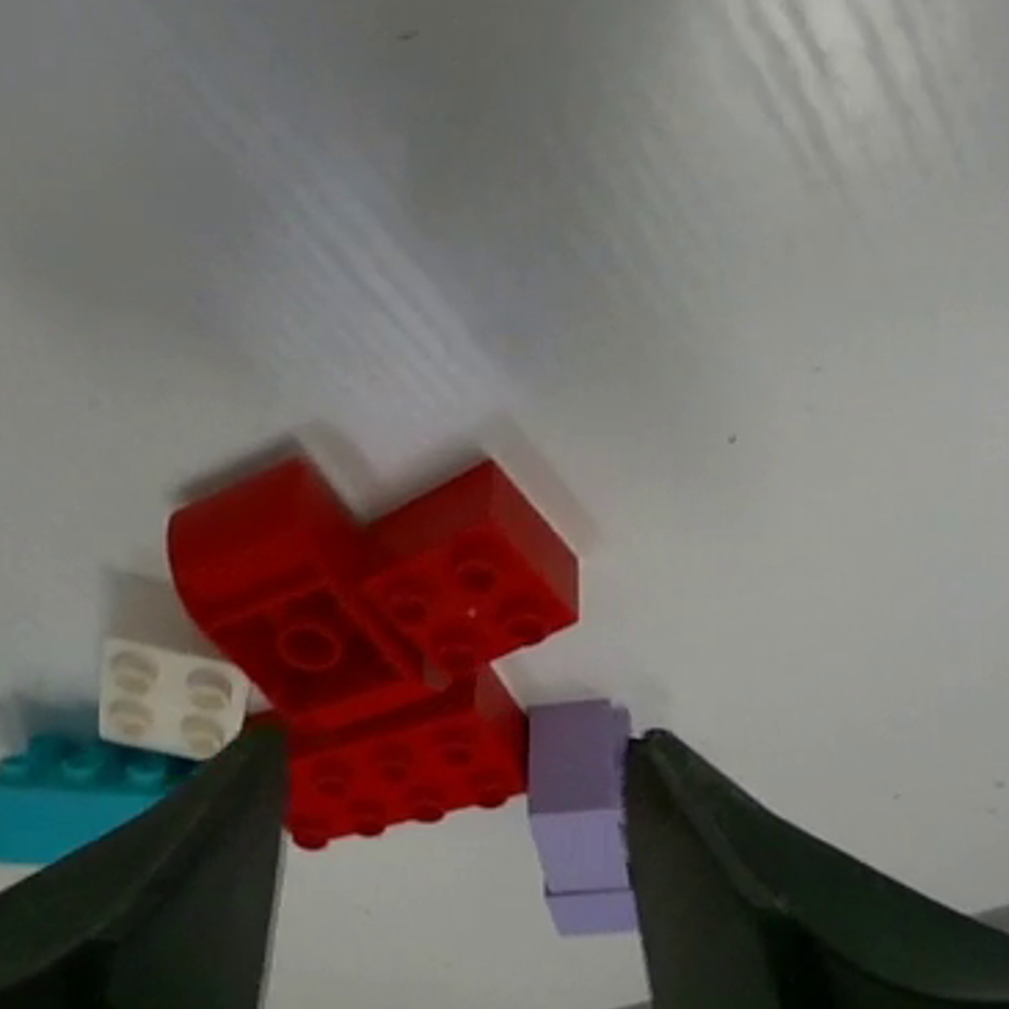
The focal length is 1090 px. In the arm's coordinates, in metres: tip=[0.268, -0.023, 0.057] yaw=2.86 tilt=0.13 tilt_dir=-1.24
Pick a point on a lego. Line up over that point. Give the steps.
Lego: pixel (472, 574)
Going straight down, the gripper lands at: (483, 432)
Offset right in the picture ≈ 0.000 m
Offset up in the picture ≈ -0.020 m
Picture right, in the arm's axes = (cos(yaw), sin(yaw)) = (cos(2.86), sin(2.86)) = (-0.961, 0.278)
Picture up, in the arm's axes = (-sin(yaw), cos(yaw)) = (-0.278, -0.961)
Move = offset right * picture right + offset up * picture up = 0.000 * (-0.961, 0.278) + (-0.020) * (-0.278, -0.961) = (0.006, 0.019) m
New position = tip + move = (0.268, -0.023) + (0.006, 0.019) = (0.274, -0.004) m
Distance to move = sqrt(0.006^2 + 0.019^2) = 0.01992 m
Lined up already (within 0.02 m)? 0.01992 < 0.02, so yes
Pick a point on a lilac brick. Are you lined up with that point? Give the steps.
Lilac brick: pixel (577, 740)
Going straight down, the gripper lands at: (483, 432)
Offset right in the picture ≈ 0.022 m
Offset up in the picture ≈ -0.077 m
Picture right, in the arm's axes = (cos(yaw), sin(yaw)) = (cos(2.86), sin(2.86)) = (-0.961, 0.278)
Picture up, in the arm's axes = (-sin(yaw), cos(yaw)) = (-0.278, -0.961)
Move = offset right * picture right + offset up * picture up = 0.022 * (-0.961, 0.278) + (-0.077) * (-0.278, -0.961) = (0.000, 0.080) m
New position = tip + move = (0.268, -0.023) + (0.000, 0.080) = (0.268, 0.057) m
Distance to move = sqrt(0.000^2 + 0.080^2) = 0.080 m
Lined up (within 0.02 m)? 0.080 >= 0.02, so no
